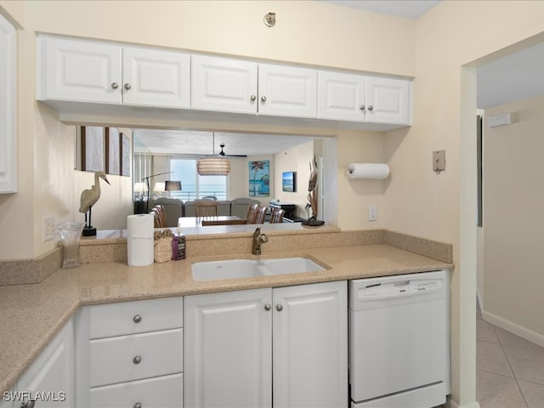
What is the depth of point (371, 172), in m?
2.16
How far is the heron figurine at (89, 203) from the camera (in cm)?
177.7
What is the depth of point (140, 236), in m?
1.68
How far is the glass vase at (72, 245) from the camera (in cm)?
164.3
